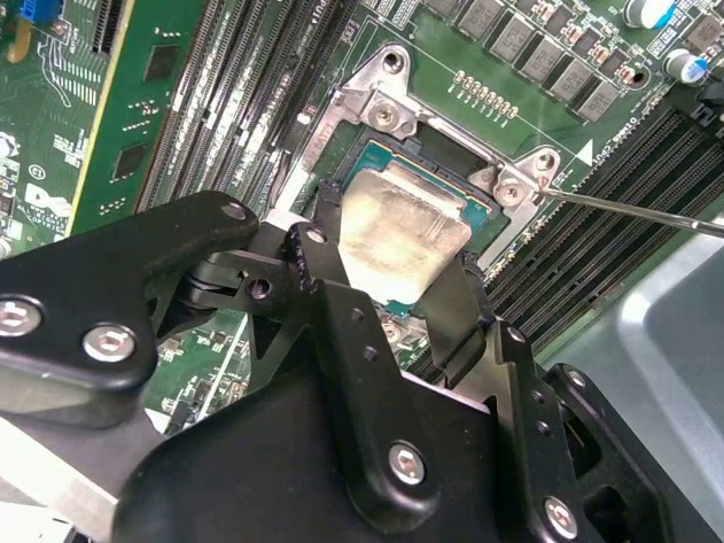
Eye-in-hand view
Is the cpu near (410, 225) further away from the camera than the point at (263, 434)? Yes
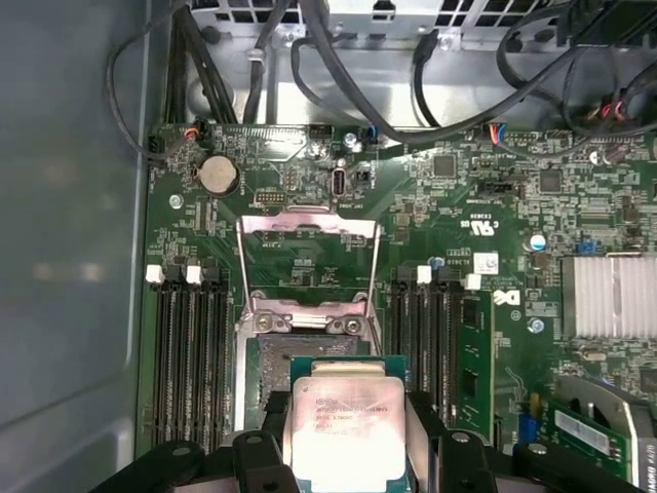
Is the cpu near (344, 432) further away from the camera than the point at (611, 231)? No
